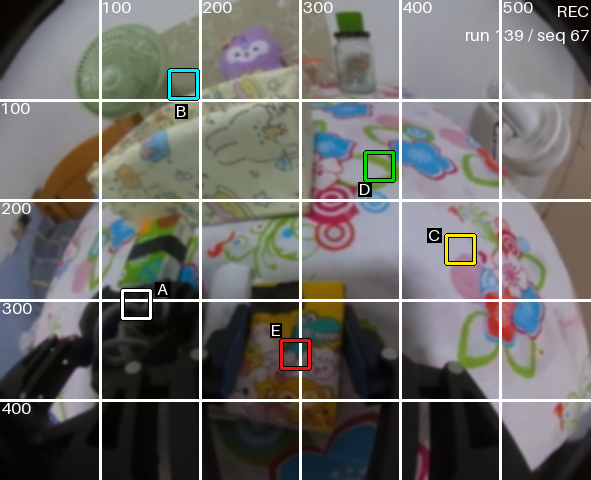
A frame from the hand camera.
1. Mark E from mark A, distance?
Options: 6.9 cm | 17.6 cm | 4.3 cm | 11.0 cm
11.0 cm
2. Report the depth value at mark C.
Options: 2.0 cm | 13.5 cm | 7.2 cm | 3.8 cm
13.5 cm
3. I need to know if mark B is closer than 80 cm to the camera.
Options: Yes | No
Yes
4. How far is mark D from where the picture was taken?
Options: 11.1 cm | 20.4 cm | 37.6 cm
20.4 cm
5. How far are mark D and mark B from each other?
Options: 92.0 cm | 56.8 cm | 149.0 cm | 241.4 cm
56.8 cm
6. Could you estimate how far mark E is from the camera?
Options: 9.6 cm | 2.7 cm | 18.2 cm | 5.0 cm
9.6 cm
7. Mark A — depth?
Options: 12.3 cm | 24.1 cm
12.3 cm
